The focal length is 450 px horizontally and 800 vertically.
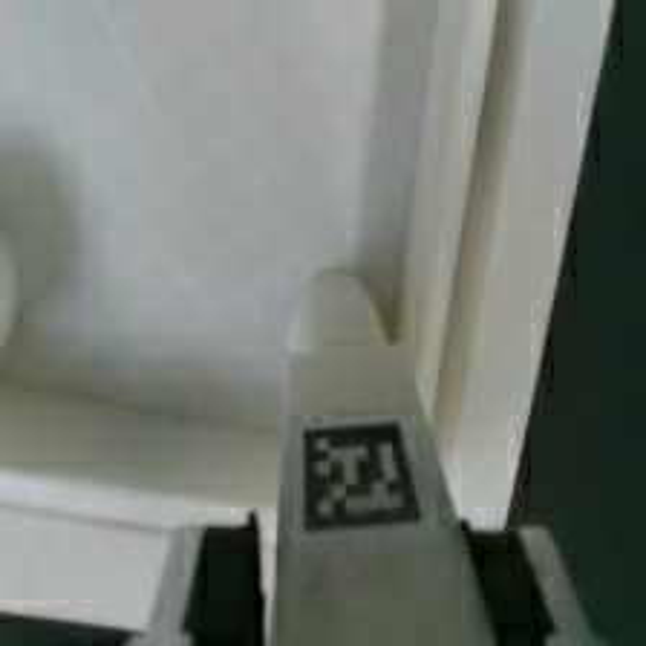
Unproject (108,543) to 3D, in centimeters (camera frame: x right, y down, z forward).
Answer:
(-6.4, 3.7, 13.4)

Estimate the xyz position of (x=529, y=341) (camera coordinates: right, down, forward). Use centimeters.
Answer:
(5.8, 0.4, 13.1)

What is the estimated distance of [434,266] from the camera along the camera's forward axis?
0.408ft

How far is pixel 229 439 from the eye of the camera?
15.1cm

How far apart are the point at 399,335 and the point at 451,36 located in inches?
2.15

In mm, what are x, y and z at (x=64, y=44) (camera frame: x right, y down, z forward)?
(-73, -43, 127)

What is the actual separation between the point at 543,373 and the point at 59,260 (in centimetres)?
16.4

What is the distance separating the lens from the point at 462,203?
12.1cm

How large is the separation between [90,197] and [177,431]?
48 millimetres

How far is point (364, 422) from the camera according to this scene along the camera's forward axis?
9.2cm

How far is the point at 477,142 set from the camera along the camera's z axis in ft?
0.388

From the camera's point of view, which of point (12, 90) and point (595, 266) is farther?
point (595, 266)

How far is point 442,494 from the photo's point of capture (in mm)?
74

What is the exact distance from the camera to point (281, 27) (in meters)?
0.132

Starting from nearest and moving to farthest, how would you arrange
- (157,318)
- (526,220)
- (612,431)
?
(526,220)
(157,318)
(612,431)

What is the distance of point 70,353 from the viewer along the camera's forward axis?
0.146 m

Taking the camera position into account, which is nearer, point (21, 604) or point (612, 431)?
point (21, 604)

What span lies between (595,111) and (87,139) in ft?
0.514

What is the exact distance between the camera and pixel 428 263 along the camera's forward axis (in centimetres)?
12.8

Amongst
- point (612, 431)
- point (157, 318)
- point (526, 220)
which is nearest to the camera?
point (526, 220)

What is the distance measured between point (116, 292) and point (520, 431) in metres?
0.127

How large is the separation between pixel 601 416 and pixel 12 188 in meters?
0.203

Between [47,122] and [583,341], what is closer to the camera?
[47,122]
